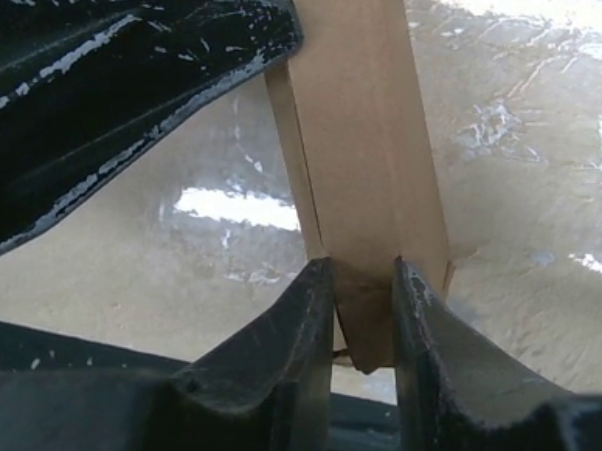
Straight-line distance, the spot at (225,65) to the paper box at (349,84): 0.029 m.
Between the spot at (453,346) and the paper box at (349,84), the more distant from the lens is the paper box at (349,84).
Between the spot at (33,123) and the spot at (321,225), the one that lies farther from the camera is the spot at (321,225).
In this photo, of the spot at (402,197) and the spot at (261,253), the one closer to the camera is the spot at (402,197).
